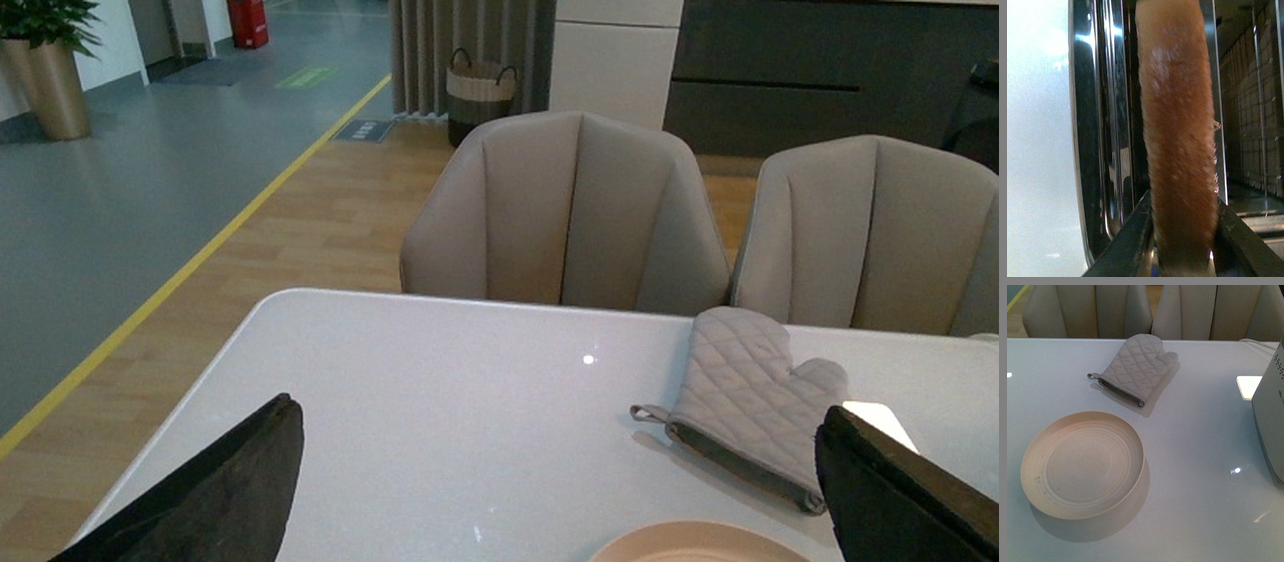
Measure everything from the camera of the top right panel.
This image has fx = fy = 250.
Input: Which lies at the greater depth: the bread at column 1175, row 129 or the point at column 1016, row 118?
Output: the point at column 1016, row 118
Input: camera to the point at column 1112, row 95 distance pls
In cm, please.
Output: 13.6 centimetres
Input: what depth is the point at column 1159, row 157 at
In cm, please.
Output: 7.0 centimetres
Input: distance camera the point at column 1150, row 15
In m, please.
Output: 0.074 metres
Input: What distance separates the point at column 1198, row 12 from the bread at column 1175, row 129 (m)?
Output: 0.036 metres
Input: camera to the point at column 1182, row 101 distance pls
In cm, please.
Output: 6.9 centimetres
